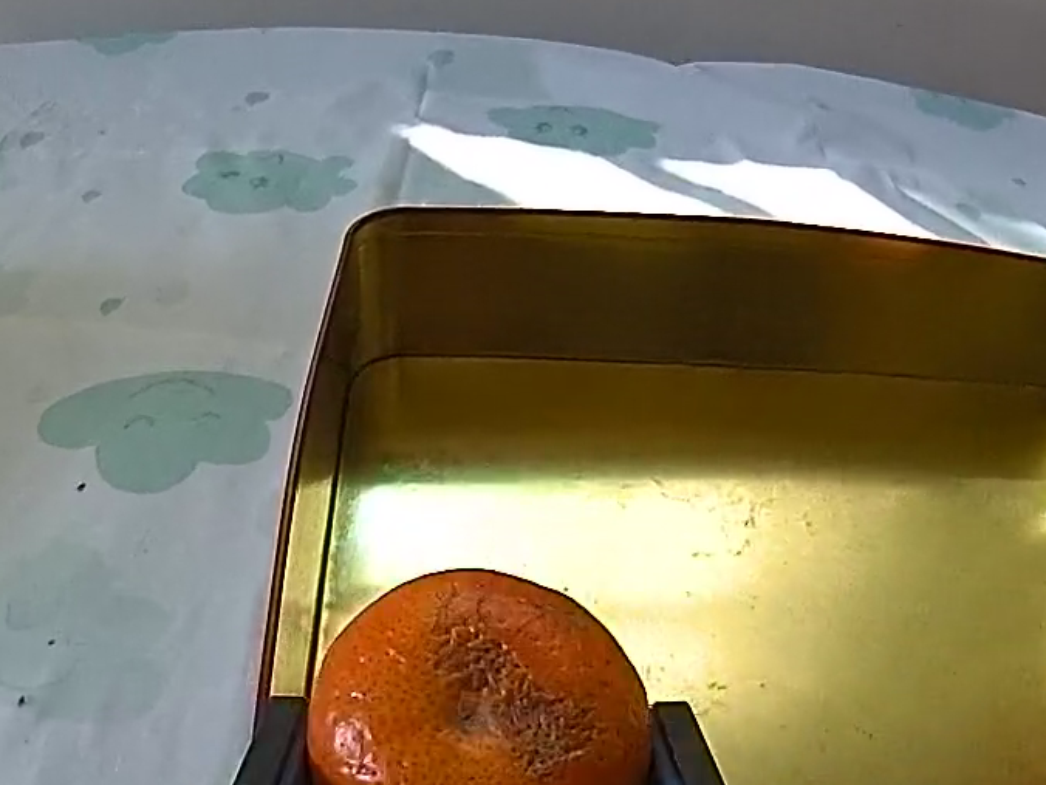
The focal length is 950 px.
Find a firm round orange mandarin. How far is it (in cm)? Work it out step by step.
Location: (481, 734)
Endpoints: (308, 758), (649, 758)
Apparent span = 649 - 308 = 341 px
True span ≈ 3.8 cm
Distance from the camera = focal length × true span / apparent span = 950 × 3.8 / 341 = 10.6 cm
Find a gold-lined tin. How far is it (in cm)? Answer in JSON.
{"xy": [779, 296], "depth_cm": 24.6}
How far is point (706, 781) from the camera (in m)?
0.097
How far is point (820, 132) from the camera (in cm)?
37.3
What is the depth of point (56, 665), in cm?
19.3
